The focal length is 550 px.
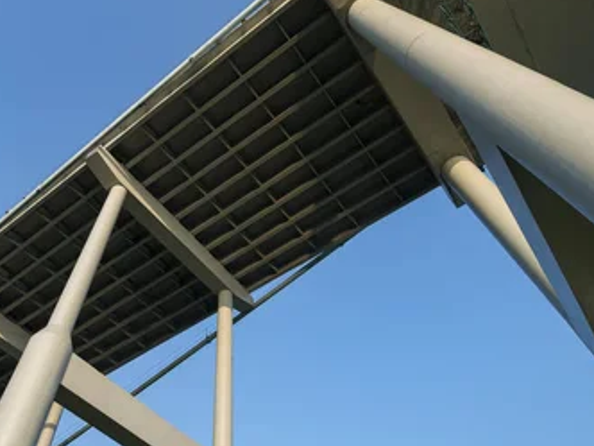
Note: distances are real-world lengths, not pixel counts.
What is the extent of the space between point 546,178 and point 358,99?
35.5 ft

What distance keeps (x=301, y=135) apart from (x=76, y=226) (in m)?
8.46

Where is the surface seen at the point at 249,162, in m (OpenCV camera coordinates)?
(-1.55, -1.95, 17.44)

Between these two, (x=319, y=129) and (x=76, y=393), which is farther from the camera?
(x=319, y=129)

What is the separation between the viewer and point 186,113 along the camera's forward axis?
1610 cm

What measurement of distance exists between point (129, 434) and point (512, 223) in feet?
30.9

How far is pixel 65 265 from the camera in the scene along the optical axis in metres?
19.4

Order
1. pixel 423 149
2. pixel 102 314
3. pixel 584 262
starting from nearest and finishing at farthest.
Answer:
pixel 584 262 → pixel 423 149 → pixel 102 314

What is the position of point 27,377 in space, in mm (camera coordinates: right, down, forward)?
(-5179, 2963, 10241)

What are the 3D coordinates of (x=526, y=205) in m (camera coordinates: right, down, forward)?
(3.25, -0.30, 8.64)

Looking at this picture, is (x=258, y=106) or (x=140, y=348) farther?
(x=140, y=348)

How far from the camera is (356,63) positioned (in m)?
15.1

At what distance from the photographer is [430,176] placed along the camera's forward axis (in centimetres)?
1830

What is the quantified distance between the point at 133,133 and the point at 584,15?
1218cm

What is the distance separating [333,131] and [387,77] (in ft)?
9.26

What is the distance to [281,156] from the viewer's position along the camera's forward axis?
56.9 ft

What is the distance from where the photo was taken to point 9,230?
17882 millimetres

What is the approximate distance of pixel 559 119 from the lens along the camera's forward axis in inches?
213

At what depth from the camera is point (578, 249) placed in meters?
8.96

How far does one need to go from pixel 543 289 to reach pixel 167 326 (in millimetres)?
14258

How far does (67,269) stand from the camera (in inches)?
766

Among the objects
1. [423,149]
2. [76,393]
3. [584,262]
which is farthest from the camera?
[423,149]

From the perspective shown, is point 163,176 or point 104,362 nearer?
point 163,176
